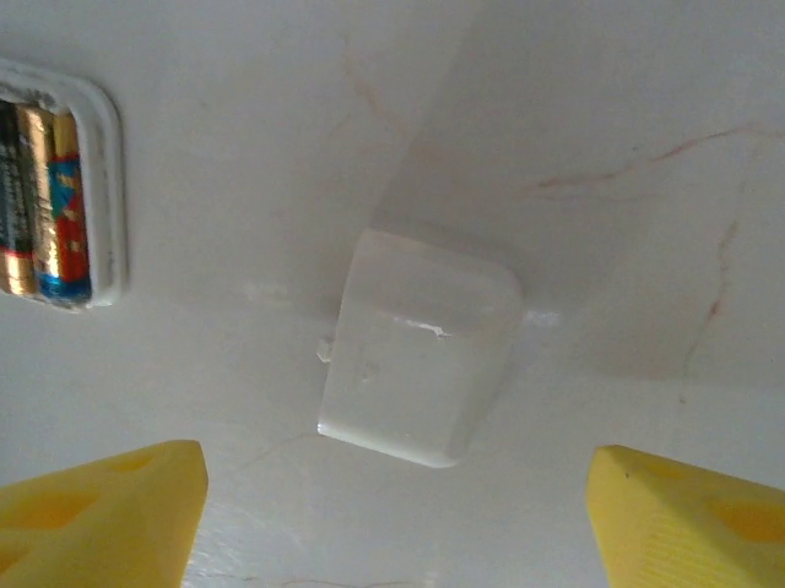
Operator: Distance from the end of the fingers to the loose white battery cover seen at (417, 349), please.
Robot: ~2.5 cm
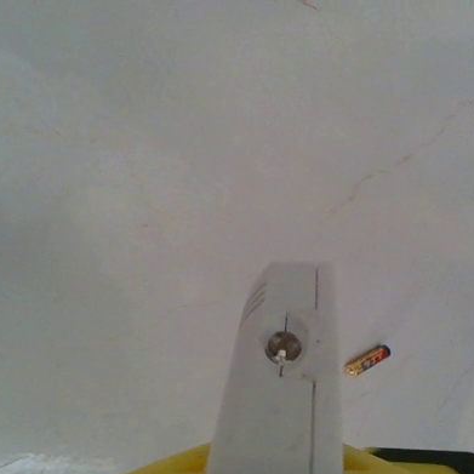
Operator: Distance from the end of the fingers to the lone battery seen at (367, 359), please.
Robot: ~26.5 cm
